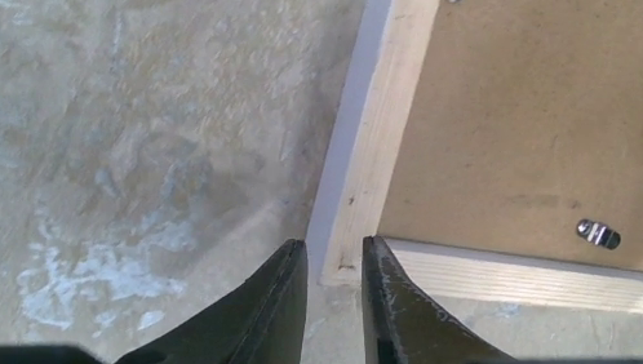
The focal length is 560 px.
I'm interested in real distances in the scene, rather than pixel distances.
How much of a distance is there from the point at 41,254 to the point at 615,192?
0.655 feet

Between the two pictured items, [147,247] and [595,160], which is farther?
[595,160]

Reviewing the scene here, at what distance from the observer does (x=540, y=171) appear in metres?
0.195

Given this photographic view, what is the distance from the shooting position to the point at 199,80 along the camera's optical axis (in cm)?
16.4

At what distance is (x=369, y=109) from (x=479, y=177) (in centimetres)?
5.3

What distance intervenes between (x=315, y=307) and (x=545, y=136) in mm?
101

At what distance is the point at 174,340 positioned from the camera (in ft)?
0.273

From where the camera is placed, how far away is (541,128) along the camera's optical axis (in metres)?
0.190

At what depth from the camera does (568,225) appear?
8.12 inches

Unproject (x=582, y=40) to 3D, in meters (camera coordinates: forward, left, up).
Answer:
(0.186, -0.092, 0.050)

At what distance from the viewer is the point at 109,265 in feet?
0.564

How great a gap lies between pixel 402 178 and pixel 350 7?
0.057 m

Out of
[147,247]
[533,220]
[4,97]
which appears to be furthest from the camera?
[533,220]

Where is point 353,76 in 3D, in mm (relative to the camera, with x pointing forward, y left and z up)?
(170, -10, 33)

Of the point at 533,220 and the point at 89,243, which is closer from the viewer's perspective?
the point at 89,243

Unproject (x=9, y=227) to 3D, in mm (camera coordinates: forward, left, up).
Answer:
(161, 86, -13)

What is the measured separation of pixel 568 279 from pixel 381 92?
0.346 feet

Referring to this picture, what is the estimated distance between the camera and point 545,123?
0.190 m

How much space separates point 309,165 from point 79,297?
0.259 ft

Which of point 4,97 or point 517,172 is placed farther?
point 517,172

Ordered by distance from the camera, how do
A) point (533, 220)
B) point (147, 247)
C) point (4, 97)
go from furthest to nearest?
point (533, 220)
point (147, 247)
point (4, 97)

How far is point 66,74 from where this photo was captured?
154mm

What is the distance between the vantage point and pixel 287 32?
167 millimetres
